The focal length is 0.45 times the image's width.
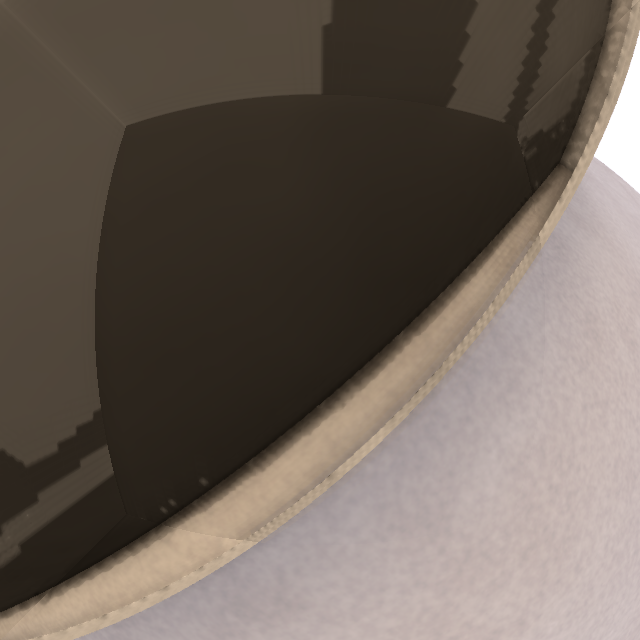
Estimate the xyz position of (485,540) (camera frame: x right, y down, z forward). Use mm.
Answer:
(276, 368, 321)

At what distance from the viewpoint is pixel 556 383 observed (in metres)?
0.46

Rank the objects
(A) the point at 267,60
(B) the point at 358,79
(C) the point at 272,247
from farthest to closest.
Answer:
(C) the point at 272,247
(B) the point at 358,79
(A) the point at 267,60

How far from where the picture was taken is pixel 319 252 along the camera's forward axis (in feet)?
0.58

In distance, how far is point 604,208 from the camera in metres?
0.84

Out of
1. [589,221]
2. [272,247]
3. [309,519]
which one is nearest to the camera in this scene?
[272,247]

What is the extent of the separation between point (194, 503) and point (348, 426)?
0.29m

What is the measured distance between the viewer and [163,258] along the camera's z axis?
10.3 cm

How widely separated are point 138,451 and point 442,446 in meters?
0.44

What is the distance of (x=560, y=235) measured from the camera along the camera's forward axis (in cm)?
70.0

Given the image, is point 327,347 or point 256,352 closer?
point 256,352

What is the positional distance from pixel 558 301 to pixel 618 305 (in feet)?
1.06

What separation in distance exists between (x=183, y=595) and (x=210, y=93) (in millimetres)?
608

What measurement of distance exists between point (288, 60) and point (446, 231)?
0.31 m

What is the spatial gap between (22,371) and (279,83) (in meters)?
0.16

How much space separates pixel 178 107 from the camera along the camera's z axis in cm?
6.6

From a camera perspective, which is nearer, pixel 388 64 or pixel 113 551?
pixel 388 64

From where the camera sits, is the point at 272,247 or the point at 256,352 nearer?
the point at 272,247

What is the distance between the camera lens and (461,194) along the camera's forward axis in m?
0.28

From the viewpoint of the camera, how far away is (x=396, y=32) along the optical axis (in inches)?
3.37

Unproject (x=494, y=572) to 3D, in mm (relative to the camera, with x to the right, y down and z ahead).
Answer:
(296, 428, 284)

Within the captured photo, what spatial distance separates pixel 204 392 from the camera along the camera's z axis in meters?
0.19

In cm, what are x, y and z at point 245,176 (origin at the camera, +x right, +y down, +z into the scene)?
(-3.0, -5.8, 10.4)
